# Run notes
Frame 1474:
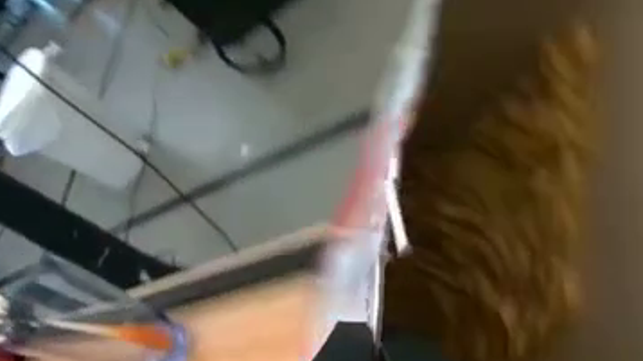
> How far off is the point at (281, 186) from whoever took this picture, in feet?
About 6.5 ft.
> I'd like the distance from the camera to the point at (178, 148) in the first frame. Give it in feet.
About 8.5 ft.
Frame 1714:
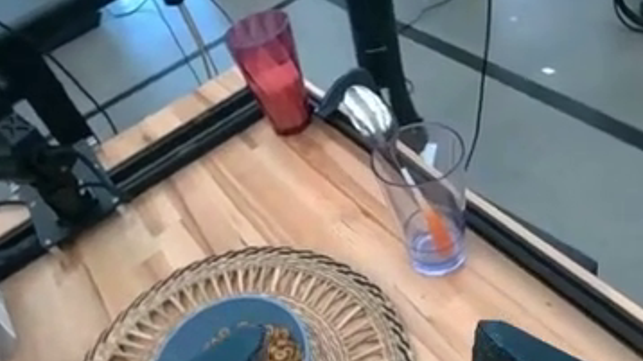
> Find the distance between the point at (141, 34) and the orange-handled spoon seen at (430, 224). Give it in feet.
About 10.0 ft.
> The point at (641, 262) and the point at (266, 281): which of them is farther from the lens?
The point at (641, 262).
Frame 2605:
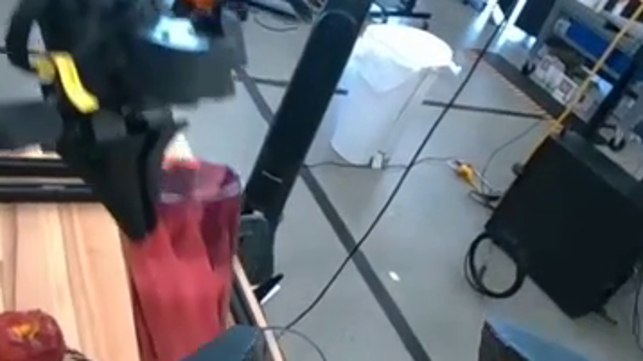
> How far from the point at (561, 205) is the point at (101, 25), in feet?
About 7.5 ft.
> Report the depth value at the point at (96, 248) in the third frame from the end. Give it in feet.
About 5.6 ft.
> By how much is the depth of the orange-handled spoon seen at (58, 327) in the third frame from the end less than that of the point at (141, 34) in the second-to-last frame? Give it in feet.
9.2 ft.
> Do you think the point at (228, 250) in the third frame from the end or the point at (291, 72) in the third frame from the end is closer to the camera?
The point at (228, 250) in the third frame from the end.
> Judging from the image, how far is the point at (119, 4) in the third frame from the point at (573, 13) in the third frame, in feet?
About 15.0 ft.
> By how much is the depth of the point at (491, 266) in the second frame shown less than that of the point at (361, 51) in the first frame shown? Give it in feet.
4.7 ft.
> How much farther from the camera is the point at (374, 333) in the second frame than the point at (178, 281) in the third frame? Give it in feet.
0.6 ft.
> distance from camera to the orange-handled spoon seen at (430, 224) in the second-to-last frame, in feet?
About 1.8 ft.
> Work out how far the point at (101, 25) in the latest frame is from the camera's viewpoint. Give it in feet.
About 1.1 ft.
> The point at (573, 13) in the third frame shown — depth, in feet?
About 14.2 ft.
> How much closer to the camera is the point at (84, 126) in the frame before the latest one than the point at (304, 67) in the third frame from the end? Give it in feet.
3.2 ft.
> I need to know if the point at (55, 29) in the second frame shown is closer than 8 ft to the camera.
Yes.
